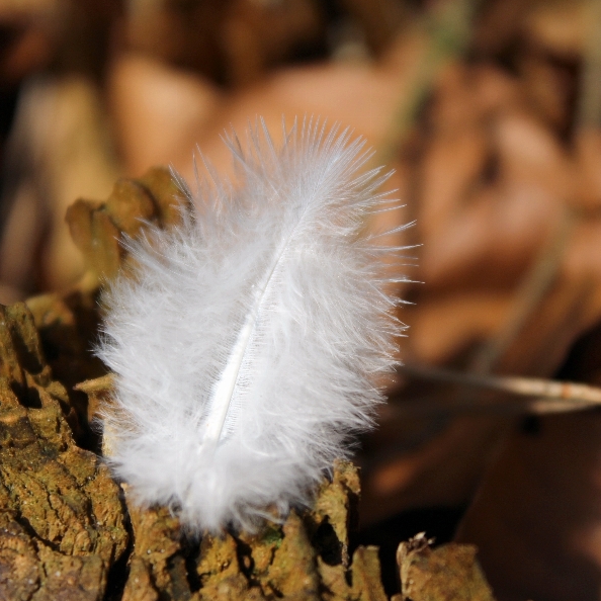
Prompt: How wide does the fluffy white feather seen at (253, 333) measure? Measure in millimetres. Just the number.
Response: 25

